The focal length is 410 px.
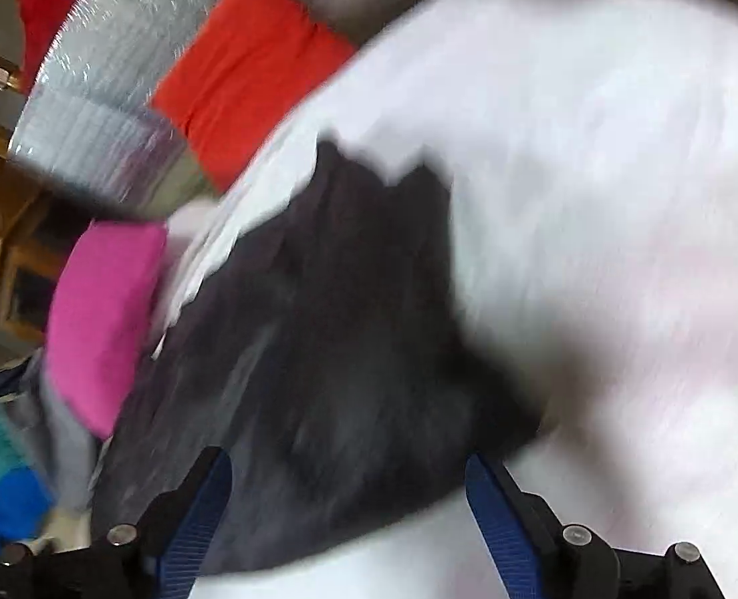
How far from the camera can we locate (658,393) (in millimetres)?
124

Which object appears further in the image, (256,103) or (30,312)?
(30,312)

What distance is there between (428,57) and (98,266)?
1.983 feet

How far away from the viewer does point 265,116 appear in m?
0.695

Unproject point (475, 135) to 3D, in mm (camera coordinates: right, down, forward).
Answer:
(78, -120, 275)

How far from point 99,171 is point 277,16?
2.148ft

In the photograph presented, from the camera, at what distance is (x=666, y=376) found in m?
0.125

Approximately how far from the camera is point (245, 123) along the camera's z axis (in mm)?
715

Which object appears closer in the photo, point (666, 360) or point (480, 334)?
point (666, 360)

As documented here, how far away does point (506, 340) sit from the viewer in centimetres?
18.5

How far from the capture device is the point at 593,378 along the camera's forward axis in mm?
147

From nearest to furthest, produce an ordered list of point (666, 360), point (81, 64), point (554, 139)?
point (666, 360) < point (554, 139) < point (81, 64)

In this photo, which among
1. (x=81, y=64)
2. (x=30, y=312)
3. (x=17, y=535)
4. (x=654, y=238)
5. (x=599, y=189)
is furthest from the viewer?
(x=30, y=312)

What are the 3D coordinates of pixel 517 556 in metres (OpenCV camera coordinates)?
(0.033, 0.055, 0.072)

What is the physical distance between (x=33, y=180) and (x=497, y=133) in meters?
1.269

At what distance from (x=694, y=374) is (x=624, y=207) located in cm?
8.9

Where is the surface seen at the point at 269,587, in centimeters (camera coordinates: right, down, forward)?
(-6.0, 17.7, 20.4)

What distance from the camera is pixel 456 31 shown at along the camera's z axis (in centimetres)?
38.2

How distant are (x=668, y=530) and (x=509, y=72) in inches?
12.54

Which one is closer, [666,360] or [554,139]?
[666,360]

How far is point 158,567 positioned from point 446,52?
458 millimetres

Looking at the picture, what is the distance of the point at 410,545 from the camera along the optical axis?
6.44 inches

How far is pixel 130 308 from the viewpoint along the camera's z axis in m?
0.569
